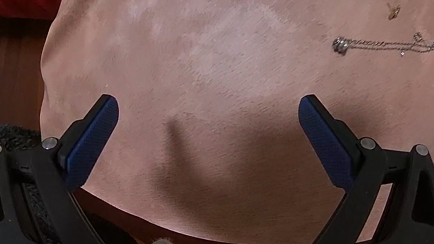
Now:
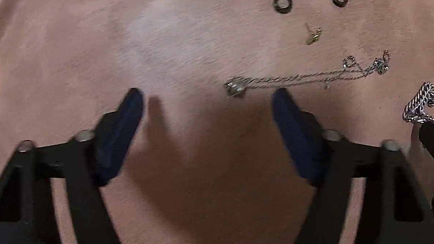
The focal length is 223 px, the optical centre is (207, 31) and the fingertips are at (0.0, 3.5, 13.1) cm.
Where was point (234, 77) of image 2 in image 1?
[339, 38]
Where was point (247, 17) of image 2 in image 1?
out of view
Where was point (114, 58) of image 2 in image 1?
[238, 16]
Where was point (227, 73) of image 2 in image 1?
[333, 34]
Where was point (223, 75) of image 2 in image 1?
[330, 35]
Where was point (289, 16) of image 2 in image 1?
out of view
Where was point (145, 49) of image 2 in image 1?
[267, 10]
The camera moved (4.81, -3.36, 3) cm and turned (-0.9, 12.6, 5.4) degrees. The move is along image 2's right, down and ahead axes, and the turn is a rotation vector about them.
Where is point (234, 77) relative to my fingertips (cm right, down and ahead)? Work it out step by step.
Same point in image 1: (339, 38)
Lens distortion: significant, but it mostly cancels in the depth
Without the rotation = (339, 38) rotated by (0.9, -12.6, -5.4) degrees = (280, 25)
Parallax in y = 25 − 77 = -52 px
Pixels from centre = 25 − 31 = -6 px
Depth = (focal length × move down − pixels from centre × move ahead) / parallax = (223 × (-3.36) − (-6) × 3) / (-52) = (-749.28 − (-18)) / (-52) = -731.28 / (-52) = 14.1 cm
Right of the camera = (x − centre x) × depth / focal length = (234 − 207) × 14.1 / 223 = 1.7 cm
Down from the camera = (y − centre y) × depth / focal length = (77 − 31) × 14.1 / 223 = 2.9 cm
Offset = (right, down, depth) − fingertips = (1.7, 2.9, 14.1) − (0.0, 3.5, 13.1) = (1.7, -0.6, 1.0) cm
Between the fingers? maybe
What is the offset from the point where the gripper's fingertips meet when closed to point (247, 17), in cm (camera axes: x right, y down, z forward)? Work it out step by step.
Same point in image 1: out of view, so can't triangulate
Depth by eye ≈ 14.5 cm
Right of the camera = (x − centre x) × depth / focal length = (247 − 207) × 14.5 / 223 = 2.6 cm
Down from the camera = (y − centre y) × depth / focal length = (17 − 31) × 14.5 / 223 = -0.9 cm
Offset = (right, down, depth) − fingertips = (2.6, -0.9, 14.5) − (0.0, 3.5, 13.1) = (2.6, -4.4, 1.4) cm
Between the fingers? no
